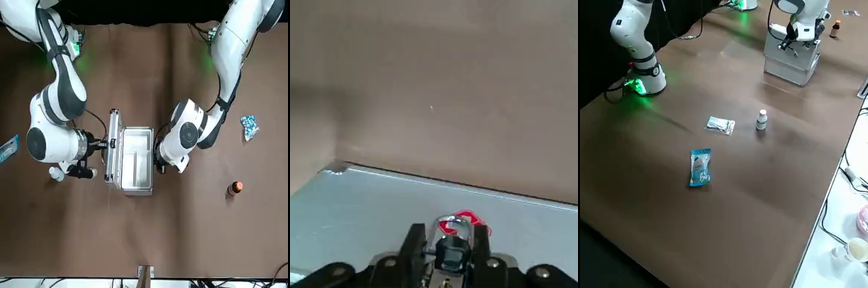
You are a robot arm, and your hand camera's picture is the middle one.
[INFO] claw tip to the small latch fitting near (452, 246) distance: 2.4 centimeters
